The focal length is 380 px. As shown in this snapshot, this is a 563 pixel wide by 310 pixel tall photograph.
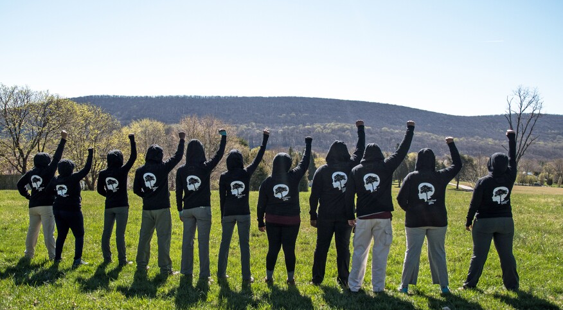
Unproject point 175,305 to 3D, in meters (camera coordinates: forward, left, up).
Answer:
(5.89, 1.62, -2.31)

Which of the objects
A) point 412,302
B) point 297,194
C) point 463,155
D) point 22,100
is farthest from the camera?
point 463,155

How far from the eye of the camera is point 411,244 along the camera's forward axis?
680 cm

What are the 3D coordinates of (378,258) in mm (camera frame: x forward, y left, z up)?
(6621, -1683, -1794)

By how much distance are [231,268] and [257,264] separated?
79 centimetres

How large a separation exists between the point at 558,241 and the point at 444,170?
7935mm

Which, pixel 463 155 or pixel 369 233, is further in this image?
pixel 463 155

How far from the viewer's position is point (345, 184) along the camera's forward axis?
7090mm

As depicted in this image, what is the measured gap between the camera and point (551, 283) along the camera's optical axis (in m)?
7.86

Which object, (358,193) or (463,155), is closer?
(358,193)

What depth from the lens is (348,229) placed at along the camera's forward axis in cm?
715

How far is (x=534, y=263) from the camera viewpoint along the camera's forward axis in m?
9.51

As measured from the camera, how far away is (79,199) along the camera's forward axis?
8.45 m

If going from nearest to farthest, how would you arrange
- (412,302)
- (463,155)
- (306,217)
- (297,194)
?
(412,302), (297,194), (306,217), (463,155)

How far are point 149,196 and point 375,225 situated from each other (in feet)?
14.7

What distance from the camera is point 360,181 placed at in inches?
264

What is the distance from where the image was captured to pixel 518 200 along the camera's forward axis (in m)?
25.2

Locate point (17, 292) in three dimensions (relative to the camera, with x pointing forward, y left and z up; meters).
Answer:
(6.35, 4.37, -2.27)

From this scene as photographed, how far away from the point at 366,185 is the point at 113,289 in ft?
15.7

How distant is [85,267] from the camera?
26.2 ft

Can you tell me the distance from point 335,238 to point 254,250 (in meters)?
4.27

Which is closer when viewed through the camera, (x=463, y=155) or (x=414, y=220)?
(x=414, y=220)

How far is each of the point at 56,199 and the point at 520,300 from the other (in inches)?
360
